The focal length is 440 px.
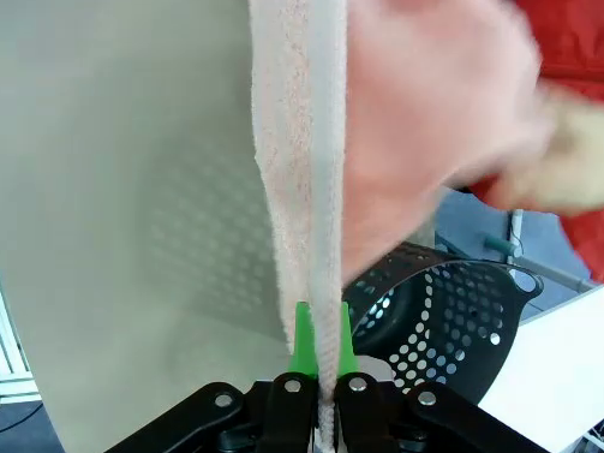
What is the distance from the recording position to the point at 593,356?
0.972 meters

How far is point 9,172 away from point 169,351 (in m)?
0.298

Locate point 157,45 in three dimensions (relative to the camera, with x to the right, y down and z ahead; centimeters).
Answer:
(-16.1, -20.1, 43.5)

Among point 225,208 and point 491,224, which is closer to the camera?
point 225,208

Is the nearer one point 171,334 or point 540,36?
point 540,36

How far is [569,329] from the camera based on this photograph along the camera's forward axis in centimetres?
87.7

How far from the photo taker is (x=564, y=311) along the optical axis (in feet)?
2.781

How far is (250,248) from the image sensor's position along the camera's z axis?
21.00 inches

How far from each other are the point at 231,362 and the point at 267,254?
0.525ft

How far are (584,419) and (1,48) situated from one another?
5.362 ft

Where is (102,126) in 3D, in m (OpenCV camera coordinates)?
(-0.220, -0.109, 0.436)

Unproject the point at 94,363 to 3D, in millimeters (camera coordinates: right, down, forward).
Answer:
(-267, 176, 495)

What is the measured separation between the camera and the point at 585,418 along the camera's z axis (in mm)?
1077

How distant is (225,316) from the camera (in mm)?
544

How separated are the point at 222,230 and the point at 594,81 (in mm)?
449

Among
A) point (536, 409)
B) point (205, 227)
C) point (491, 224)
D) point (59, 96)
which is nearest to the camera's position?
point (59, 96)

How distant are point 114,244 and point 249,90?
0.237 metres

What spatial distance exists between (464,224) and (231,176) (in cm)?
164.8

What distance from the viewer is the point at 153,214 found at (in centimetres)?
48.1

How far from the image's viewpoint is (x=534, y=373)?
86.1 cm

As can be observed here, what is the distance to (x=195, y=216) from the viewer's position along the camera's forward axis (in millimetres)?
500

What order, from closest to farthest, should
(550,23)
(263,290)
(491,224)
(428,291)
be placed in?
(550,23) < (263,290) < (428,291) < (491,224)
